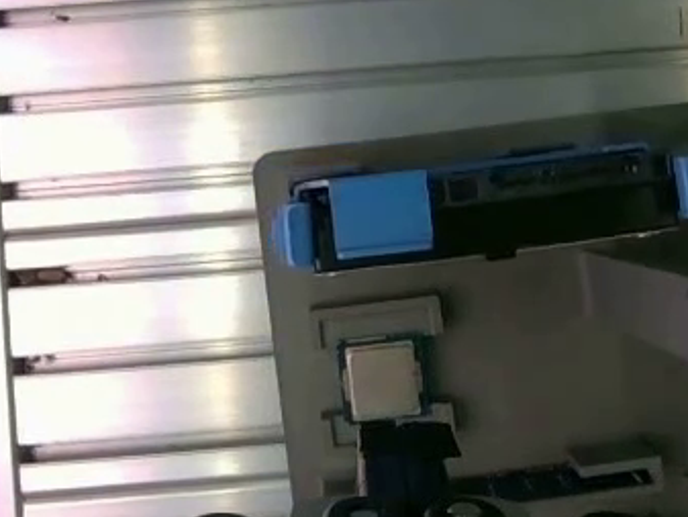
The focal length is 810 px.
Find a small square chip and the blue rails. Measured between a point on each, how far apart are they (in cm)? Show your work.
Small square chip: at (382, 377), depth ≈ 35.1 cm
Blue rails: at (297, 236), depth ≈ 20.8 cm
Gap in the image plane ≈ 8.2 cm
Depth gap = 35.1 − 20.8 = 14.3 cm
Total distance = √(gap in the image plane² + depth gap²) = √(8.2² + 14.3²) = 16.5 cm
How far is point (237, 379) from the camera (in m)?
0.37
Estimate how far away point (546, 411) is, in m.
0.36
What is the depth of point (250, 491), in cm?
36.9
